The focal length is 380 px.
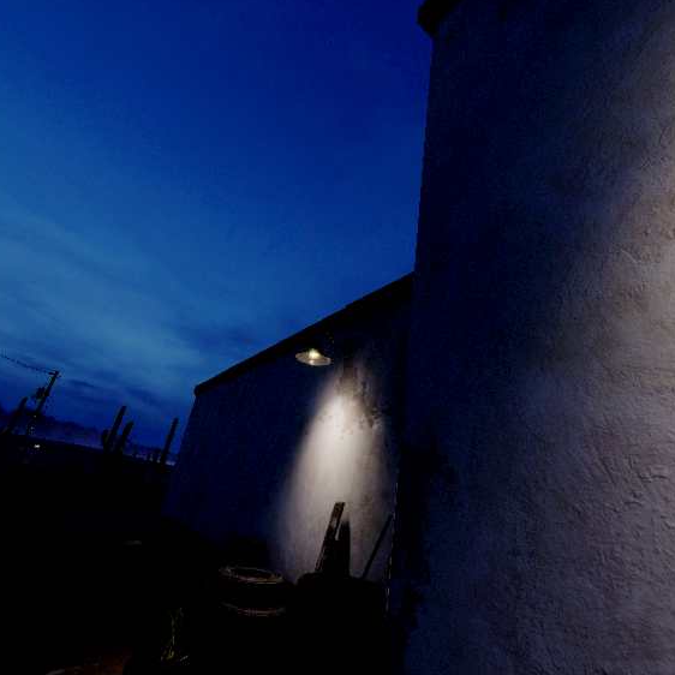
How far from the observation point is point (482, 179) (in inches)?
63.4

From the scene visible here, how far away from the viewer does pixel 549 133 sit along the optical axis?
1.37m

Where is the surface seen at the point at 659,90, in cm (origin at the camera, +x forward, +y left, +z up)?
(107, -96, 73)

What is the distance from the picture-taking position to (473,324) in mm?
1387

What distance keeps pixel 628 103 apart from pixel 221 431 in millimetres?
8680

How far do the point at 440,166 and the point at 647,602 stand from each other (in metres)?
1.83

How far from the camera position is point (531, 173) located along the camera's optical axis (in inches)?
54.6

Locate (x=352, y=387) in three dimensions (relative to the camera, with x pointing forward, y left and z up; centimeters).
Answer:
(487, -20, -62)

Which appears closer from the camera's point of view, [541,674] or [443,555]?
[541,674]

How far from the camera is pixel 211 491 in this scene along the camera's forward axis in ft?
25.7

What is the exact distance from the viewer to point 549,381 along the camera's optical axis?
42.5 inches

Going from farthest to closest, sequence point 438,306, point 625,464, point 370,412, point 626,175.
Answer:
point 370,412
point 438,306
point 626,175
point 625,464

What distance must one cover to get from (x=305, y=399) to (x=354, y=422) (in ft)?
4.65

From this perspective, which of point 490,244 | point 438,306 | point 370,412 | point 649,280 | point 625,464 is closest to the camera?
point 625,464

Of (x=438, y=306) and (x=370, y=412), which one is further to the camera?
(x=370, y=412)

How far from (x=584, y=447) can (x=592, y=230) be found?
64cm

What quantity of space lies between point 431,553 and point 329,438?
375 cm

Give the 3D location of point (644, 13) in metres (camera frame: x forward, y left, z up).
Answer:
(1.19, -1.03, 1.08)

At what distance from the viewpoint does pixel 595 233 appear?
1.10 m

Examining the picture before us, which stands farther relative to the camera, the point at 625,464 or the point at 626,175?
the point at 626,175

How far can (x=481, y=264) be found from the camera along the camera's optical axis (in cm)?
145

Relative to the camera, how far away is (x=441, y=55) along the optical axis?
7.65 feet

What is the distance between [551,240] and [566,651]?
42.9 inches
